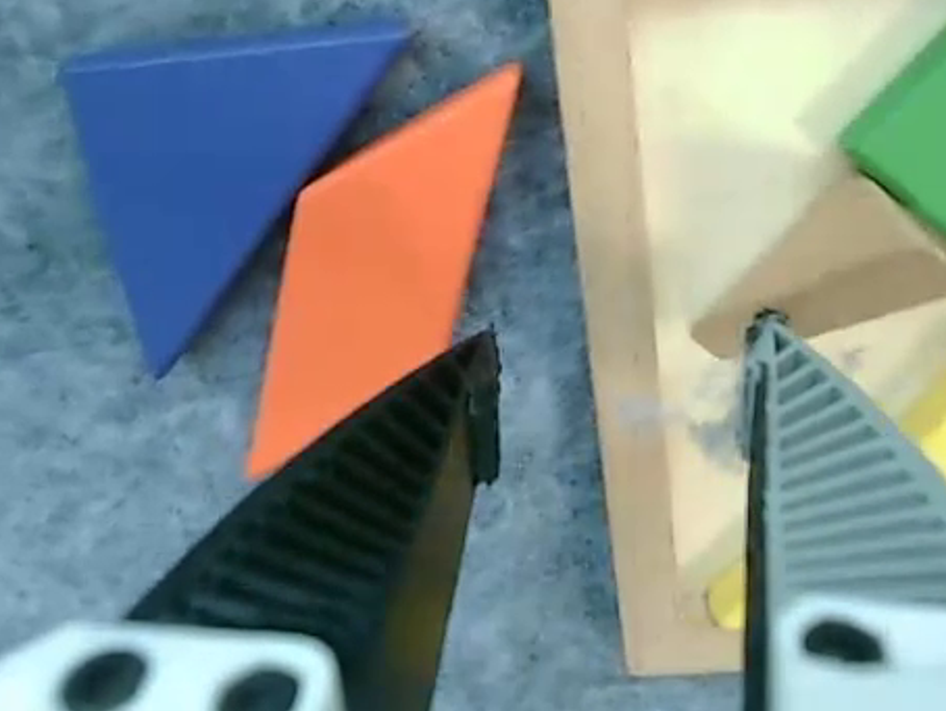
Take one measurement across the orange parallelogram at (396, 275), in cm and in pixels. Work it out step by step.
Actual size ≈ 2.5 cm
Opposite edges: (288, 246), (463, 294)
Size in the image = √((463 - 288)² + (294 - 246)²) = 181 px
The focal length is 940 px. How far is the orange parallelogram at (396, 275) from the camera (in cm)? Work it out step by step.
Depth = focal length × actual size / size in the image = 940 × 2.5 / 181 = 13.0 cm
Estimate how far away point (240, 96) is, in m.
0.122
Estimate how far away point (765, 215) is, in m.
0.132
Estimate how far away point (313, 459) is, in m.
0.100
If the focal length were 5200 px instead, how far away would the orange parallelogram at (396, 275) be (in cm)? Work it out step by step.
Depth = focal length × actual size / size in the image = 5200 × 2.5 / 181 = 71.8 cm
